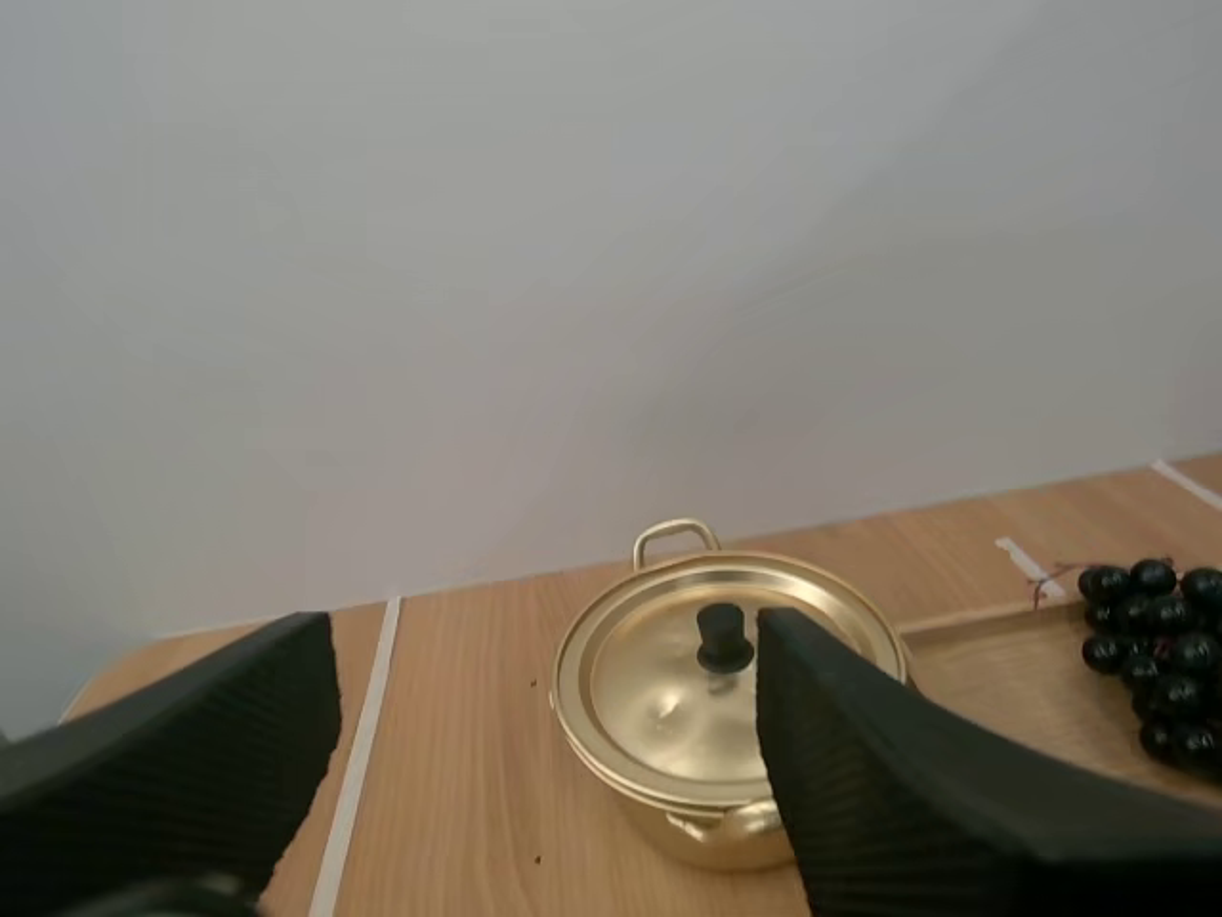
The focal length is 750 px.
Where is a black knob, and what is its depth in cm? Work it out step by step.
Pixel: (722, 637)
Opposite edges: (723, 602), (726, 674)
Size in the image = √((726 - 723)² + (674 - 602)²) = 72 px
True size ≈ 3.4 cm
Distance from the camera = focal length × true size / size in the image = 750 × 3.4 / 72 = 35.4 cm
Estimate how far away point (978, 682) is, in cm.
40.8
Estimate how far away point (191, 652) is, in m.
0.540
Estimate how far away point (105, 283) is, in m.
0.440
